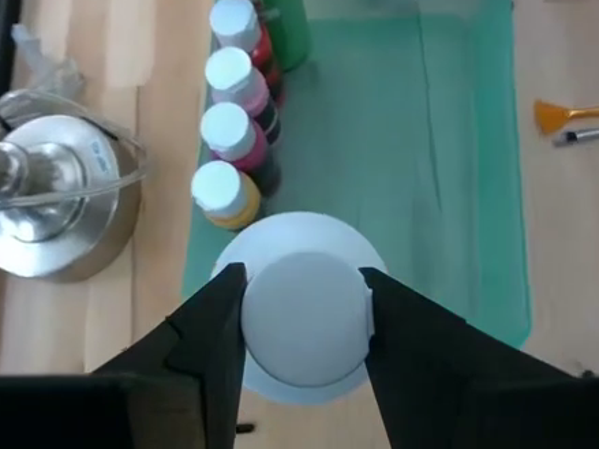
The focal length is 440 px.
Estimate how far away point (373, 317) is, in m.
0.09
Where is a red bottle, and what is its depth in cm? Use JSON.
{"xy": [238, 27], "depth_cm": 24.8}
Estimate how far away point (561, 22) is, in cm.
31.5
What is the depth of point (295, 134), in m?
0.34
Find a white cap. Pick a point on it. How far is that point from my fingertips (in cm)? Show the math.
Where the fingertips would meet: at (302, 285), depth ≈ 11.0 cm
White cap: at (220, 195), depth ≈ 23.1 cm
Ahead = object depth - fingertip depth = 23.1 - 11.0 = 12.1 cm
Right of the fingertips ≈ -3.2 cm
Down from the fingertips ≈ -2.5 cm
Distance = sqrt(ahead^2 + right^2 + down^2) = sqrt(12.1^2 + (-3.2)^2 + (-2.5)^2) = 12.8 cm
